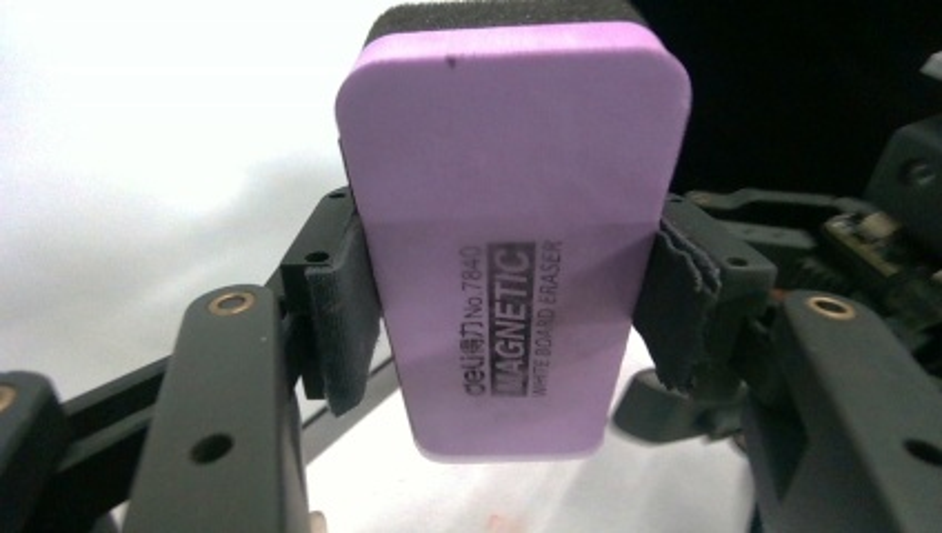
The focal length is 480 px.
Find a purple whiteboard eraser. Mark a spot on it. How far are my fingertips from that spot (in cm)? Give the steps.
Where the fingertips would meet: pixel (492, 245), depth: about 10.8 cm
Purple whiteboard eraser: pixel (512, 125), depth: about 8.4 cm
Forward = object depth - fingertip depth = 8.4 - 10.8 = -2.4 cm
Right of the fingertips: about 0.2 cm
Down from the fingertips: about -2.0 cm
Straight-line distance = sqrt(forward^2 + right^2 + down^2) = sqrt((-2.4)^2 + 0.2^2 + (-2.0)^2) = 3.1 cm
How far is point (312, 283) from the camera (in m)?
0.079
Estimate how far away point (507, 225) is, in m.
0.096
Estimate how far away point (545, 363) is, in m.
0.112
